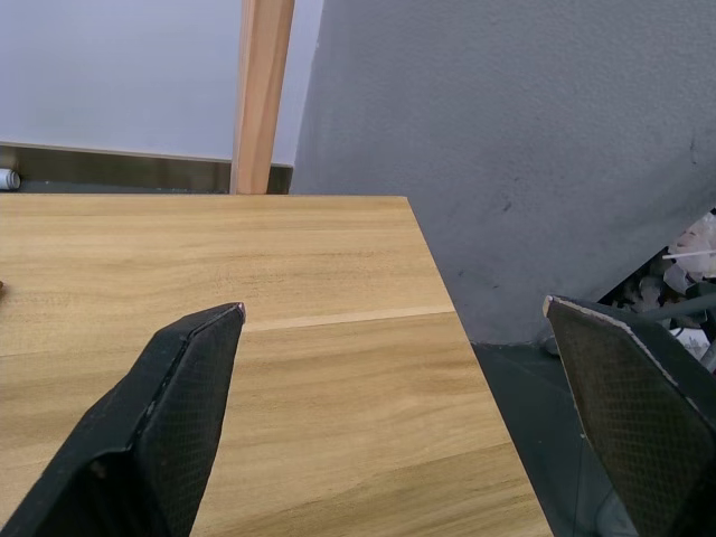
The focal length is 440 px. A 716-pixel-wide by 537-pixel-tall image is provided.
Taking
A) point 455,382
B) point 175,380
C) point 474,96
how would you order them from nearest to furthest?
point 175,380 < point 455,382 < point 474,96

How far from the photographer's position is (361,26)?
46.8 cm

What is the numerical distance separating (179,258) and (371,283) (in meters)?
0.126

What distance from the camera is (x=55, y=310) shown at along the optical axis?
0.234 meters

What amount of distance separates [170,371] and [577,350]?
0.260 ft

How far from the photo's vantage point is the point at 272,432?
0.681 feet

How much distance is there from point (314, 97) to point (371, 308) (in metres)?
0.345

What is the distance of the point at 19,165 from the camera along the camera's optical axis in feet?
3.330

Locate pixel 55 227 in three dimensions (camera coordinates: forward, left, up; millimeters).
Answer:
(268, 189, 25)

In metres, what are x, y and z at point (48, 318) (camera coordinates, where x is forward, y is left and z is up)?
(0.230, 0.165, -0.026)

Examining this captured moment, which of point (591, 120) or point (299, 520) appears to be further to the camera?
point (591, 120)

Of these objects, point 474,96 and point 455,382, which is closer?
point 455,382

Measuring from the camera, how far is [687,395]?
0.063 metres

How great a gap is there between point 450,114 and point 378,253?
33.4 centimetres

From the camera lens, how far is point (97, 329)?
0.766 ft

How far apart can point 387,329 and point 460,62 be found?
1.296 feet

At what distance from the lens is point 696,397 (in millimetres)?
63

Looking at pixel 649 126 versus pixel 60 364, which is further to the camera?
pixel 649 126

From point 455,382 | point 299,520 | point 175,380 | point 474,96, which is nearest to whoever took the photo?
point 175,380

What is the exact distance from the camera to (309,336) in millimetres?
253

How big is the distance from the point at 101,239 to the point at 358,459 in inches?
8.06

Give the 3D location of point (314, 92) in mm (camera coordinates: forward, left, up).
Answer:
(523, 54, 210)

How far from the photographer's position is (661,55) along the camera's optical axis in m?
0.535
